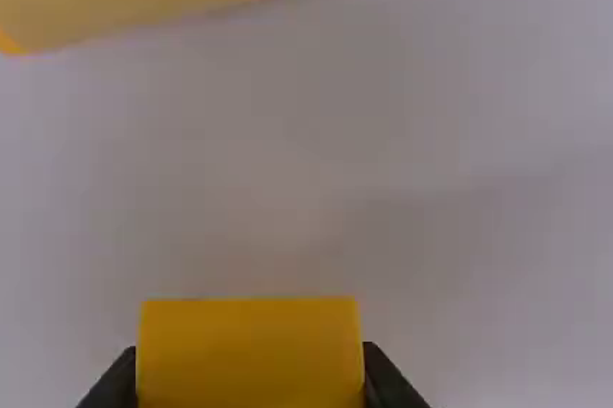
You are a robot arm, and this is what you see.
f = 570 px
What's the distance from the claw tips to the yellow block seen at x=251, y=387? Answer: Distance from the claw tips to the yellow block seen at x=251, y=387 is estimated at 16 millimeters.
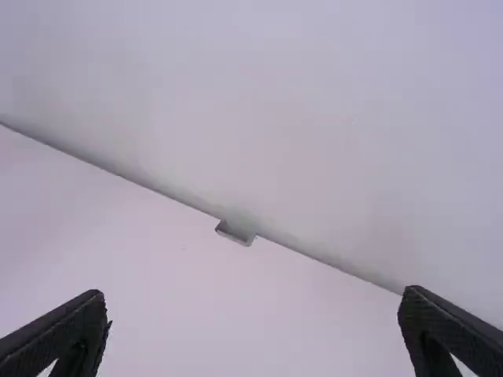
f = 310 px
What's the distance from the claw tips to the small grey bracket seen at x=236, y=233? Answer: Distance from the claw tips to the small grey bracket seen at x=236, y=233 is estimated at 427 millimeters.
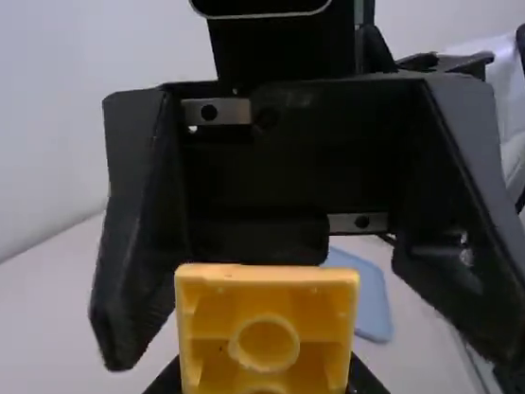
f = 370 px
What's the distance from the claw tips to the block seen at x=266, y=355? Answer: Distance from the claw tips to the block seen at x=266, y=355 is estimated at 26 millimeters.
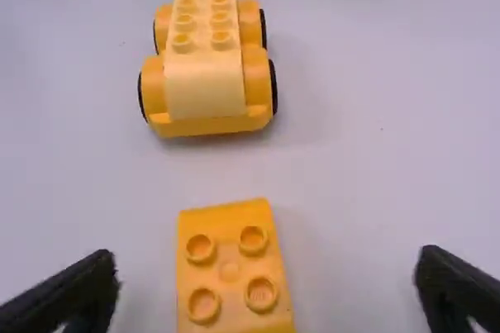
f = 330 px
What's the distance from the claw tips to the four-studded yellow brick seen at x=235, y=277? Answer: Distance from the claw tips to the four-studded yellow brick seen at x=235, y=277 is estimated at 10 millimeters.
